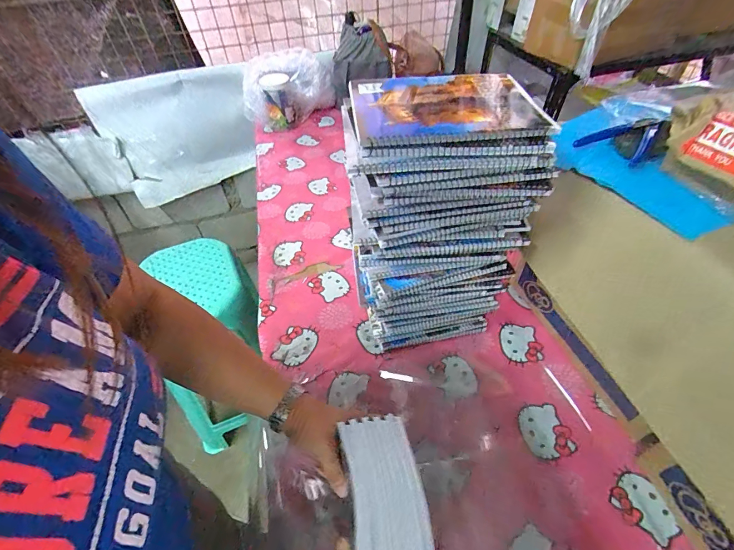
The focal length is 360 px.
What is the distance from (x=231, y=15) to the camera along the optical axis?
1175 millimetres

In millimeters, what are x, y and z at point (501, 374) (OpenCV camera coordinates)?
(228, 169, 614)

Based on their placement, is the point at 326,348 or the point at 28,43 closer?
the point at 326,348

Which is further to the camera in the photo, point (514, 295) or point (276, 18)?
point (276, 18)

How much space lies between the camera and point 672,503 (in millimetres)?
469

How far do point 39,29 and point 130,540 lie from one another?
1.556m

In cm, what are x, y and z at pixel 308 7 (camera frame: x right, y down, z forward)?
(-20.2, -92.0, 124.1)

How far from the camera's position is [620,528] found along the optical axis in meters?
0.460

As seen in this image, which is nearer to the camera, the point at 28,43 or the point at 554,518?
the point at 554,518

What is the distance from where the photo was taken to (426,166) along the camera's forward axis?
1.231 feet

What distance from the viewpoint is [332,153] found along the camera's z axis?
3.711ft

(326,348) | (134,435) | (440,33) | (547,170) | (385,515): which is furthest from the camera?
(440,33)

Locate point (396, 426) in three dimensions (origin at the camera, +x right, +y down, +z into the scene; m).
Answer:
(0.030, 0.155, 0.368)

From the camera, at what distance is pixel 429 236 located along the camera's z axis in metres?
0.470

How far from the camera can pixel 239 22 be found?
121.4 centimetres

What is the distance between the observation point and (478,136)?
1.214 ft

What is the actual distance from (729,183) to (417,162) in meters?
0.320

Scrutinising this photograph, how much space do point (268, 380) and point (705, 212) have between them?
528mm

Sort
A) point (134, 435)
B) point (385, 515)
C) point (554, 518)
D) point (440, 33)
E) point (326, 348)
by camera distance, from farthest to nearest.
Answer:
1. point (440, 33)
2. point (326, 348)
3. point (554, 518)
4. point (385, 515)
5. point (134, 435)

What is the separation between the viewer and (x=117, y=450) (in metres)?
0.216

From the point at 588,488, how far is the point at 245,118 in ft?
4.496

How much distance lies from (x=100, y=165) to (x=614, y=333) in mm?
1614

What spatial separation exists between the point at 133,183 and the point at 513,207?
4.633ft
